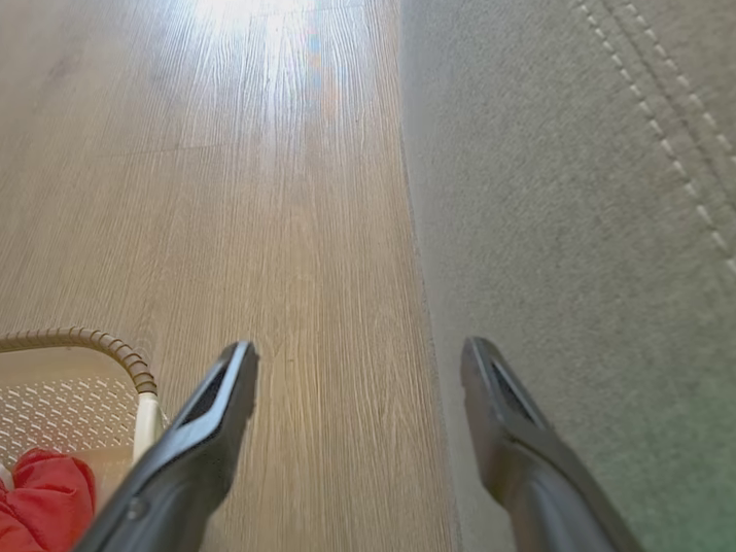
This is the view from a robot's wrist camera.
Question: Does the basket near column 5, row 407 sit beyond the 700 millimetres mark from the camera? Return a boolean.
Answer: false

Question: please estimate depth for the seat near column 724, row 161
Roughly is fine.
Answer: about 111 millimetres

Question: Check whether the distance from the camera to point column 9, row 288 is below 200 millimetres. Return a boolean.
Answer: false

